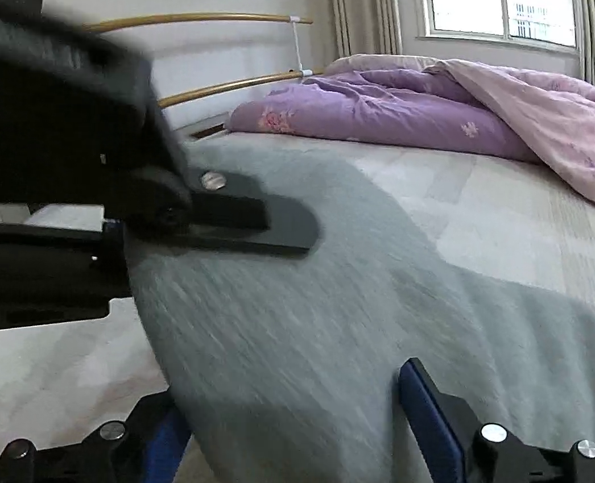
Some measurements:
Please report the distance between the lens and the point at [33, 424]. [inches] 7.9 inches, roughly.
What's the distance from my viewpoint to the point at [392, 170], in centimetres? Close to 61.0 centimetres.
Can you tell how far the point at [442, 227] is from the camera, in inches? It's 16.1 inches away.
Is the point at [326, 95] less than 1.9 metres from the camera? yes
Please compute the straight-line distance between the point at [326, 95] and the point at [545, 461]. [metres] roughly 0.958 metres
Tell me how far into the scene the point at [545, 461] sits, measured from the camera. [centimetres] The camera is 5.7 centimetres from the point at [545, 461].
